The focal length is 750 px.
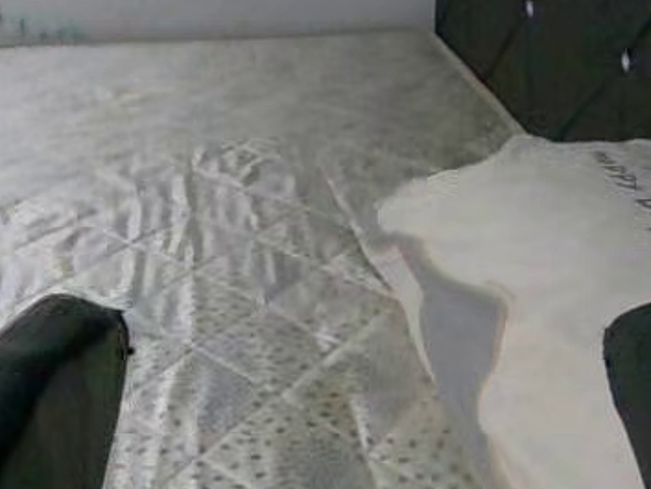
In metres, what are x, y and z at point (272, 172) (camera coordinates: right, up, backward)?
(-0.069, 0.092, -0.986)

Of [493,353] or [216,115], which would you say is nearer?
[493,353]

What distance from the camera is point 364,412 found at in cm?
63.8

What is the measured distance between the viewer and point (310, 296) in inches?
30.24

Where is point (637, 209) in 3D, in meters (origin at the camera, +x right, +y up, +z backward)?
(0.241, 0.026, -0.592)

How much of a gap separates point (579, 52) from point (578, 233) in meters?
0.441

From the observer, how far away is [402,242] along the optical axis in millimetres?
696

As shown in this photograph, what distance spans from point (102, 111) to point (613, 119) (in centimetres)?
71.5

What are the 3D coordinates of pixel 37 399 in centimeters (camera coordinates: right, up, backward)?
(-2.8, -1.5, -7.1)

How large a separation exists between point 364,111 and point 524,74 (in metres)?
0.235

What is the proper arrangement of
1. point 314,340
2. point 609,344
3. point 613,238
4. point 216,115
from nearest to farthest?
point 609,344 → point 613,238 → point 314,340 → point 216,115

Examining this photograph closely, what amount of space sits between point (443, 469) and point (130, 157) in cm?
62.8

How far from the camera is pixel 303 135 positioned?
107.6 centimetres

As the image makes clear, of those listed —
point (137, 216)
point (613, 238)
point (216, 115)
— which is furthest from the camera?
point (216, 115)

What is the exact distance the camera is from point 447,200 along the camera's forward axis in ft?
2.288

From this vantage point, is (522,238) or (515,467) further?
(522,238)

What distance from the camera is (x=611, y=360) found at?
4.24 inches

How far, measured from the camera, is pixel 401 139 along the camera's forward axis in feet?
3.503

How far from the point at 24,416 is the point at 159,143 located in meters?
1.018

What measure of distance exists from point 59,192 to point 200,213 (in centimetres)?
18.4

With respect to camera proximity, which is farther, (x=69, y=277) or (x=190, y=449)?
(x=69, y=277)

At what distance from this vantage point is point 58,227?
86.5 cm

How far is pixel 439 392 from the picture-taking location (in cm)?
61.3
